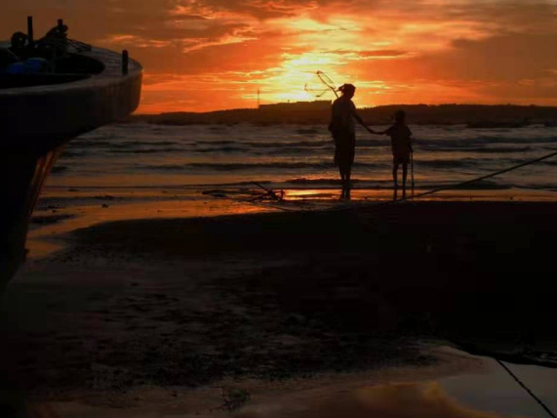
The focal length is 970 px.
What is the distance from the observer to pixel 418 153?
4655 cm

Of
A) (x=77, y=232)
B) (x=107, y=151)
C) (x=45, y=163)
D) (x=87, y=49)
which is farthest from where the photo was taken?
(x=107, y=151)

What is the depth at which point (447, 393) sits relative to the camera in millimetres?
6329

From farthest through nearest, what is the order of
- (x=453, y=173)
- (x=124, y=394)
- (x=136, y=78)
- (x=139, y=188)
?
(x=453, y=173), (x=139, y=188), (x=136, y=78), (x=124, y=394)

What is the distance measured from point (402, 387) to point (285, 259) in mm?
5699

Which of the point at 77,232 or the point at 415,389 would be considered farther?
the point at 77,232

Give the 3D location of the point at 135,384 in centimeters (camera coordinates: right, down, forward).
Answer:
(-96, 117, 660)

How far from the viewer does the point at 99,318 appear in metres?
8.68

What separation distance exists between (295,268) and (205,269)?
108 centimetres

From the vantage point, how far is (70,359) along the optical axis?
725 centimetres

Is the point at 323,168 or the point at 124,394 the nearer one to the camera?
the point at 124,394

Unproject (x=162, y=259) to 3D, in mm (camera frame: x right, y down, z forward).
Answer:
(-1470, 635, 12432)

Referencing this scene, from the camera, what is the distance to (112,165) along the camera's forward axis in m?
36.1

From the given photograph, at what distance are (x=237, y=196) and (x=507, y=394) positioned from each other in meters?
16.6

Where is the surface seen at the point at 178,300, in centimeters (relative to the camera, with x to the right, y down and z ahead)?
(-98, 89, 958)

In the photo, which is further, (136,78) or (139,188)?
(139,188)

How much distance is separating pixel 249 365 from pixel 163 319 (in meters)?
1.80

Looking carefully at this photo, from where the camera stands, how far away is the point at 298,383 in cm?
657

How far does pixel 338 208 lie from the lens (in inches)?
689

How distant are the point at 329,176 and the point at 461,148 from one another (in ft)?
68.3

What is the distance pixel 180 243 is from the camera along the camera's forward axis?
13847mm

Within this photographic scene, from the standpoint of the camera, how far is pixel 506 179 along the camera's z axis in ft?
94.7

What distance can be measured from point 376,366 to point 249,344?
1.18 metres
